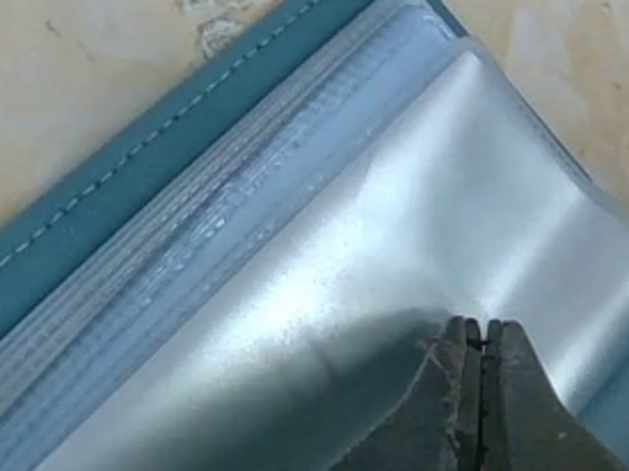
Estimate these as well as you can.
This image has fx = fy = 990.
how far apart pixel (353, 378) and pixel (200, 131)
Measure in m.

0.044 m

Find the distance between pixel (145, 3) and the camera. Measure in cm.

15.8 cm

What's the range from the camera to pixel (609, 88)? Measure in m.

0.177 m

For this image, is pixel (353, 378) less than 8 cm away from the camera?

no

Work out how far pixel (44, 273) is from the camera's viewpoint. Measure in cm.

14.7 cm

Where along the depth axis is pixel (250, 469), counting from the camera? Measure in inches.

5.9 in

